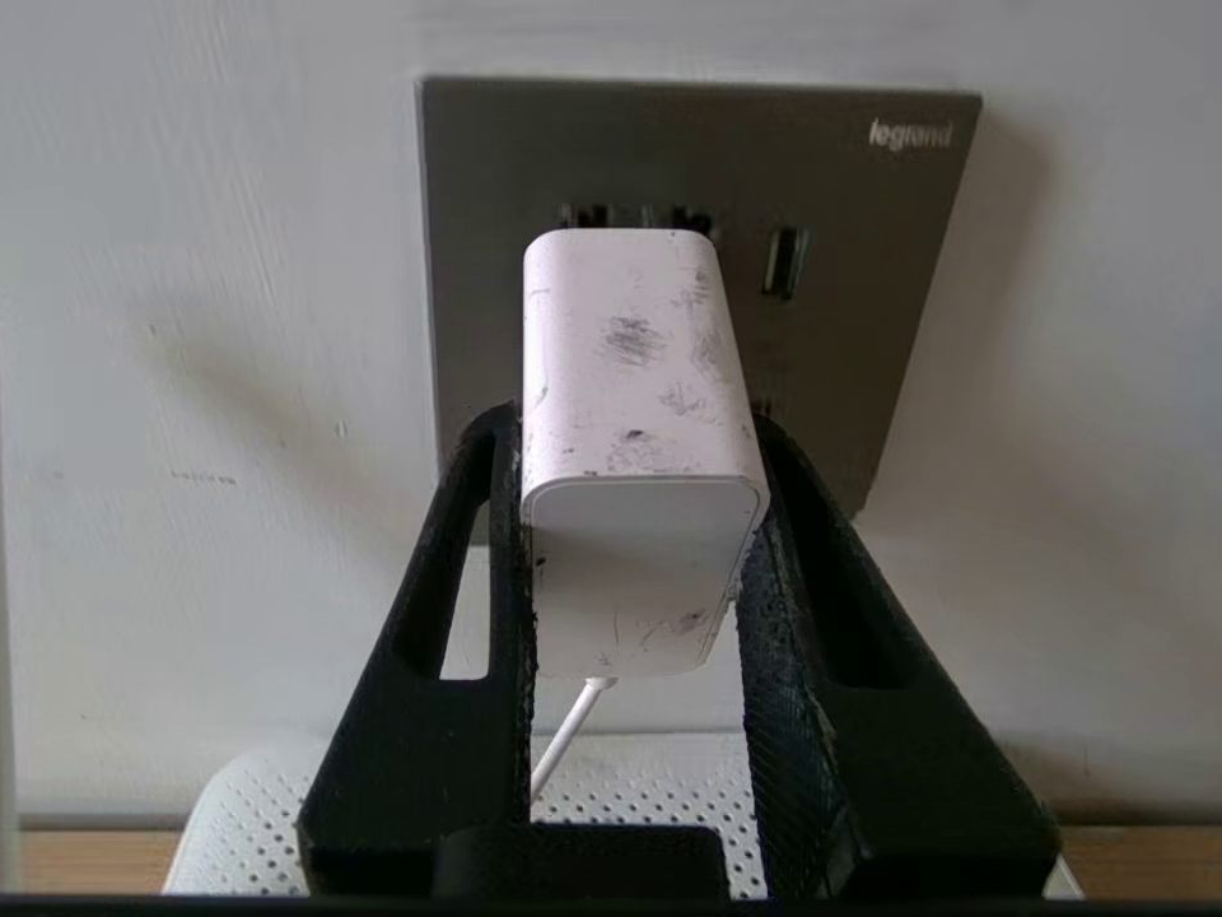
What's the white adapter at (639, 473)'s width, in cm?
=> roughly 2.8 centimeters
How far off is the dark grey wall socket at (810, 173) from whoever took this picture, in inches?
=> Approximately 5.2 inches.
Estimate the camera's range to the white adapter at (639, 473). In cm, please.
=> Roughly 9.6 centimeters from the viewpoint.
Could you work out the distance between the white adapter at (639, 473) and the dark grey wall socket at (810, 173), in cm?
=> Estimated: 6.8 centimeters.
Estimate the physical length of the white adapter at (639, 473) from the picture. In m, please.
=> Roughly 0.066 meters.
